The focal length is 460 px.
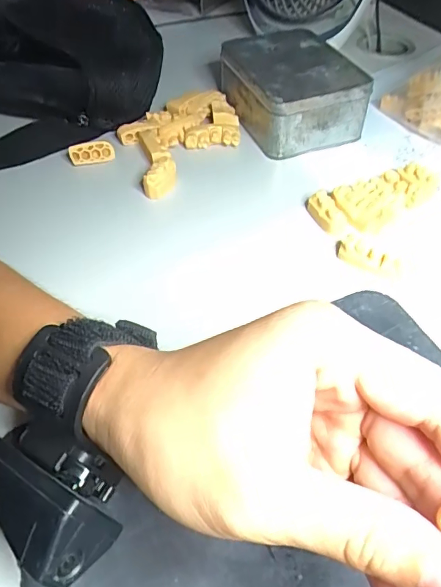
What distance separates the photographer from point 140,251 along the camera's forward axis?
1.361ft

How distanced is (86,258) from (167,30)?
31.8cm

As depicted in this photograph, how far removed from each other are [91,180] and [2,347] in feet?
0.713

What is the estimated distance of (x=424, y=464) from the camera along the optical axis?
0.433 feet

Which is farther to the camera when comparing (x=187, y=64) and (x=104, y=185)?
(x=187, y=64)

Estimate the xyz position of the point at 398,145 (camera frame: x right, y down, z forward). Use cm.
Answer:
(15.4, -12.8, 39.9)

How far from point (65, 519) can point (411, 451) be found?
11.8 centimetres

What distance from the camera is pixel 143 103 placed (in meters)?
0.406

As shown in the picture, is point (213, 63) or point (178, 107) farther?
point (213, 63)

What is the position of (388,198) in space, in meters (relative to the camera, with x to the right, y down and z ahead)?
(0.122, -0.069, 0.336)

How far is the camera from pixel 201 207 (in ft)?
1.300

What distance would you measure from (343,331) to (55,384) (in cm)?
10.3

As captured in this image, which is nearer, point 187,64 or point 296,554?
point 296,554

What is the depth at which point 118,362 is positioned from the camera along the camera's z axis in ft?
0.560

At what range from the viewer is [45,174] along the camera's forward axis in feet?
1.244

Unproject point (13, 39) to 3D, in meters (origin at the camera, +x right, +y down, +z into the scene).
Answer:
(-0.184, -0.226, 0.411)

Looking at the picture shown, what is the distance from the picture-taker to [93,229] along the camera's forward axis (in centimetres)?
40.4

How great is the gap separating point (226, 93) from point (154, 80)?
69mm

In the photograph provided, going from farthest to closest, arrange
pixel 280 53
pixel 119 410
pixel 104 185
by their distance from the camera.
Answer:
pixel 280 53 → pixel 104 185 → pixel 119 410

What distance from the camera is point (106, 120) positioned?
40.0 cm

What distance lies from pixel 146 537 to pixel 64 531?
0.177 feet

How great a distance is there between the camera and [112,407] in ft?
0.518

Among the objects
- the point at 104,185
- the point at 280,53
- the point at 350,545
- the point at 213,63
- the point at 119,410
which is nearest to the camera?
the point at 350,545
